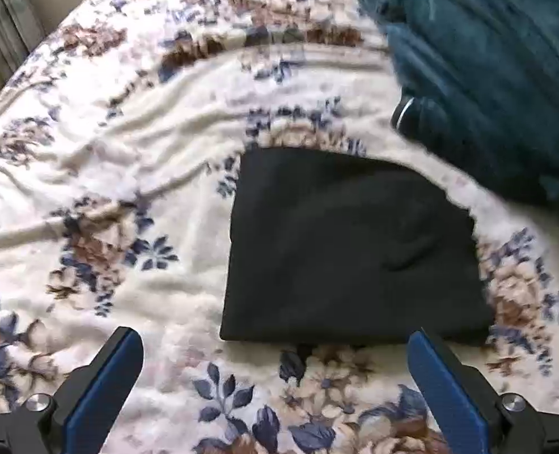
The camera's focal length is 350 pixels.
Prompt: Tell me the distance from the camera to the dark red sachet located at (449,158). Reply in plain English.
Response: This image doesn't seem to have a dark red sachet in it.

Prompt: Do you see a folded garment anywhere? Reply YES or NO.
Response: YES

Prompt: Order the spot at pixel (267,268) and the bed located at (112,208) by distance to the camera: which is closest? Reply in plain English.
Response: The spot at pixel (267,268) is nearer.

